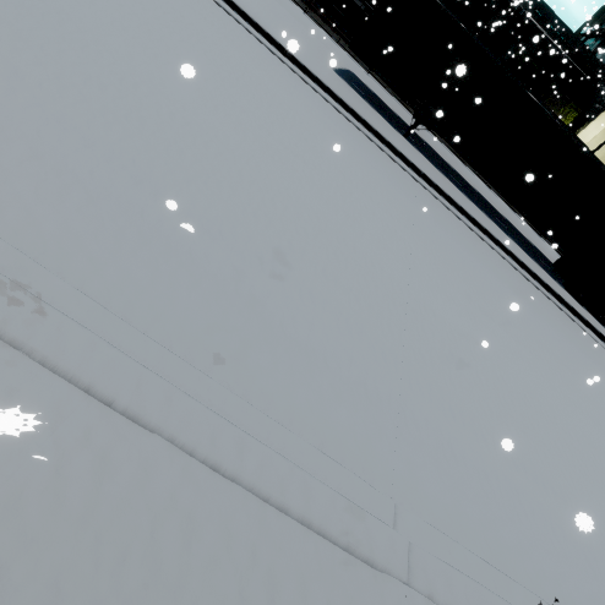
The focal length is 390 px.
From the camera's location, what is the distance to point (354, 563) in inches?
117

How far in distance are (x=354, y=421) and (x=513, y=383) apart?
4.51 meters

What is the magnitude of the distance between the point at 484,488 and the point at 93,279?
16.1 ft

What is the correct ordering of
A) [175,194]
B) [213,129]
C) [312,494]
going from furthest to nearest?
1. [213,129]
2. [175,194]
3. [312,494]

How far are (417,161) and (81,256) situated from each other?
460 inches

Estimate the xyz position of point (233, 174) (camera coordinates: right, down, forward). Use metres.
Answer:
(-1.01, -1.92, 5.88)

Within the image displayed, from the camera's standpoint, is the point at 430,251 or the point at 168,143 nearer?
the point at 168,143

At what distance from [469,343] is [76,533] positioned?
6.52 metres

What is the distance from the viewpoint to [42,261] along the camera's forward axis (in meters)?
3.35

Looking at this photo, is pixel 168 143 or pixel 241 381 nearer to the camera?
pixel 241 381

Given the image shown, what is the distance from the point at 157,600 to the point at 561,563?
500cm

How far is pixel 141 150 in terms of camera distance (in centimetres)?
495

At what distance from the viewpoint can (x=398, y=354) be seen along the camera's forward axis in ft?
18.0

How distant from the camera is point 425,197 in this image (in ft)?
37.9

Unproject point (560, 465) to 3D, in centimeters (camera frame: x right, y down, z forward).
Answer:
(429, 270, 627)

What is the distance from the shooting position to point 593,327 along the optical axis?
44.5 ft

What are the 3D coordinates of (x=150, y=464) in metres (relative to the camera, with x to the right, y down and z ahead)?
(-0.95, 1.02, 2.62)

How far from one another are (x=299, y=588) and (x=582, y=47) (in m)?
44.8

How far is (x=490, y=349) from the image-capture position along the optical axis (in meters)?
7.48

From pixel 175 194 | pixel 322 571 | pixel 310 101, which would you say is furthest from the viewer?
pixel 310 101

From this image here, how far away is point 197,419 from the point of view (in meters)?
2.93

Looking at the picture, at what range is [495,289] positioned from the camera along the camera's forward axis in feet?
33.0

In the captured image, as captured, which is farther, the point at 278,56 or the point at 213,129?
the point at 278,56
